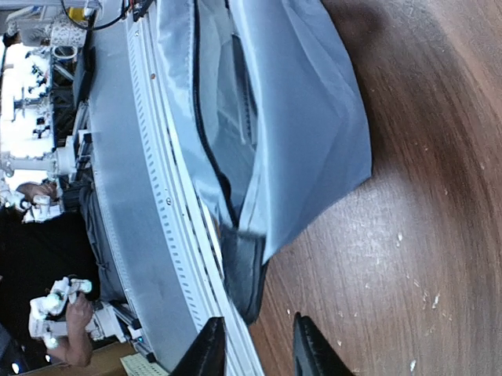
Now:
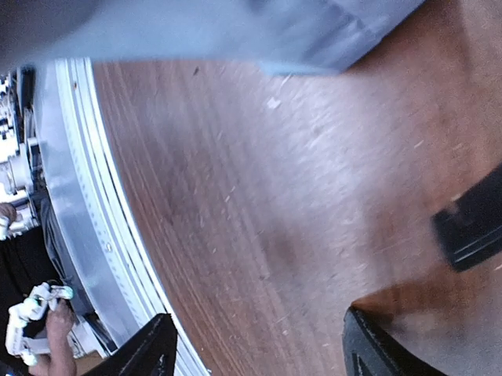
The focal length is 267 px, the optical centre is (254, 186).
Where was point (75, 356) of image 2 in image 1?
[95, 338]
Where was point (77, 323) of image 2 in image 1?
[100, 308]
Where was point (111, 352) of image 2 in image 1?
[134, 332]
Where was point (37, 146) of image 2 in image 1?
[90, 135]
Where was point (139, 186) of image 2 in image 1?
hidden
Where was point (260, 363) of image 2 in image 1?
[287, 269]
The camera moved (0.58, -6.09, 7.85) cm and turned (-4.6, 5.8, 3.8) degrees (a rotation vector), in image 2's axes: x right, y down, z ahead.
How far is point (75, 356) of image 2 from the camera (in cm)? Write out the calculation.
Match in image 1: (95, 338)
Lens distortion: too large to triangulate
Estimated depth: about 66.2 cm
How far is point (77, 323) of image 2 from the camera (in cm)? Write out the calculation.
Match in image 1: (100, 308)
Lens distortion: too large to triangulate
Estimated depth: about 72.4 cm
